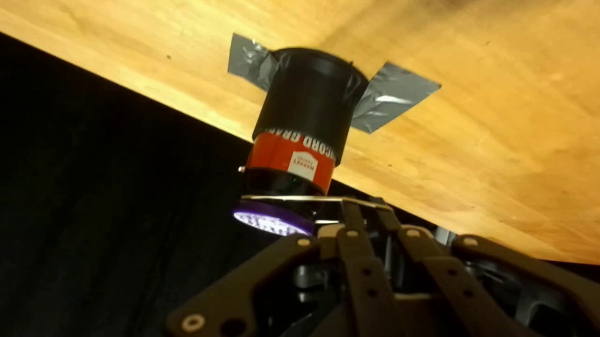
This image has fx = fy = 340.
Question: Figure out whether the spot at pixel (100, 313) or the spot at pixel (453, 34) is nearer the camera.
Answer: The spot at pixel (453, 34).

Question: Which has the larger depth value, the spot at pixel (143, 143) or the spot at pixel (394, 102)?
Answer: The spot at pixel (143, 143).

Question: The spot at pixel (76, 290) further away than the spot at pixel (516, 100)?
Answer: Yep.

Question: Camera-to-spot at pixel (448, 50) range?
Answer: 22.9 centimeters.

